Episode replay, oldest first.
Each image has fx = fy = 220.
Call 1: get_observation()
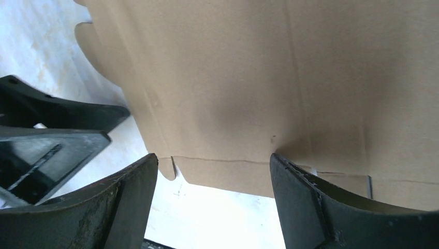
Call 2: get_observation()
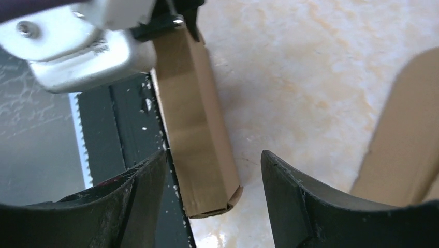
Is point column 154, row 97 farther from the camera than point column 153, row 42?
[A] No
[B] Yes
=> [B]
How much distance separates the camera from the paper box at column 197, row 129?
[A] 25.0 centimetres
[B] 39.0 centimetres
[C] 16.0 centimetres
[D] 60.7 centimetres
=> [C]
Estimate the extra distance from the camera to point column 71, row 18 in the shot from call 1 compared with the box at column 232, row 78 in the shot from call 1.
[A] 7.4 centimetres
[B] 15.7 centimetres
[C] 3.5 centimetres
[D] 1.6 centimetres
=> [A]
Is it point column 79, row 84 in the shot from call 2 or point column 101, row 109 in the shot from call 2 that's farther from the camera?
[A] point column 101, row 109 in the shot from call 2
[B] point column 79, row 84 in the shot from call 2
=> [A]
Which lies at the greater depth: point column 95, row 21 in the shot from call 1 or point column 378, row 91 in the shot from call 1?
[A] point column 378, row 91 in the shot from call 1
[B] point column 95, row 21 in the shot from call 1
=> [B]
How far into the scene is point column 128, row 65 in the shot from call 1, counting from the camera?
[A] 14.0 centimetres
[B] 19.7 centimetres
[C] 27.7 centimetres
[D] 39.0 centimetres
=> [B]
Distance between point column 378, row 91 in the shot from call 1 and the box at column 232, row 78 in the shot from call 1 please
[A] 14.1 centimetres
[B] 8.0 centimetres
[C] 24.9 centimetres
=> [B]
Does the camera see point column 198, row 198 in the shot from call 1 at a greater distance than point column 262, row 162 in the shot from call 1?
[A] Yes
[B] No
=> [A]
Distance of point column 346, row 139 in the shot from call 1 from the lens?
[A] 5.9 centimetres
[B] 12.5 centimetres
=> [B]
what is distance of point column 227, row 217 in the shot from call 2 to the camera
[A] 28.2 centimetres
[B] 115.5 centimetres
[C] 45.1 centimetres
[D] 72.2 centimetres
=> [A]
